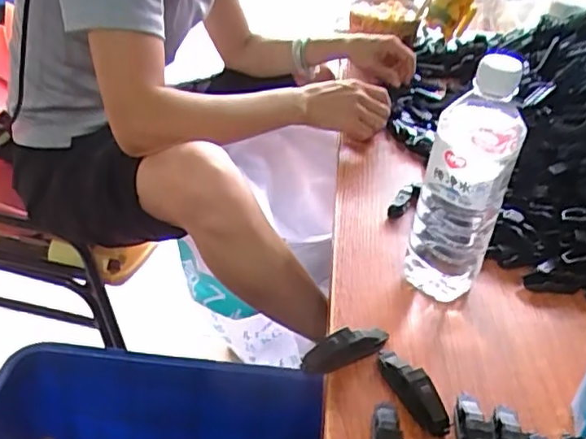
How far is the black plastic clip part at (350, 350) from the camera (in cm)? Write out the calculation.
Opposite edges: (300, 367), (385, 331)
Physical size ≈ 7.1 cm
Size in pixels = √((385 - 300)² + (367 - 331)²) = 92 px
Focal length ≈ 610 px
Depth = focal length · physical size / size in pixels = 610 · 7.1 / 92 = 47.1 cm
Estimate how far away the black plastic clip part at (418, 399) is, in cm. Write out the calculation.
Opposite edges: (383, 350), (446, 434)
Physical size ≈ 7.7 cm
Size in pixels = √((446 - 383)² + (434 - 350)²) = 105 px
Depth = focal length · physical size / size in pixels = 610 · 7.7 / 105 = 44.7 cm
